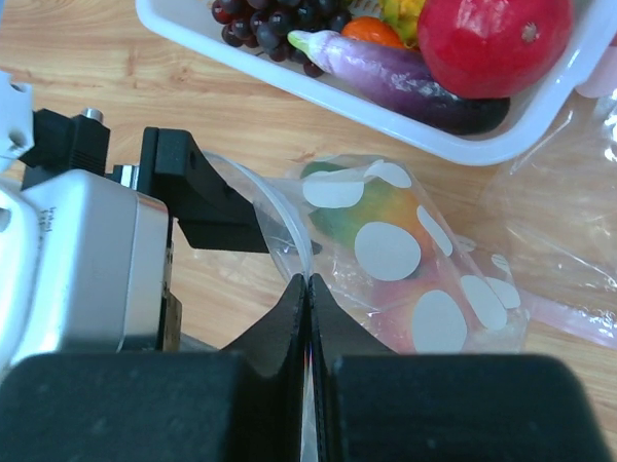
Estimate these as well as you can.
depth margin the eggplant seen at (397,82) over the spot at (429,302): 0.117 metres
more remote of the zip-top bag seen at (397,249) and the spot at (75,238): The zip-top bag seen at (397,249)
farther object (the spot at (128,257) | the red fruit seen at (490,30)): The red fruit seen at (490,30)
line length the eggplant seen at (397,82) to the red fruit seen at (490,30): 0.092 metres
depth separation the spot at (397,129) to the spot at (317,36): 0.065 metres
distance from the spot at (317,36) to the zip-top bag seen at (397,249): 0.214 metres
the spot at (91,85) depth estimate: 0.523 metres
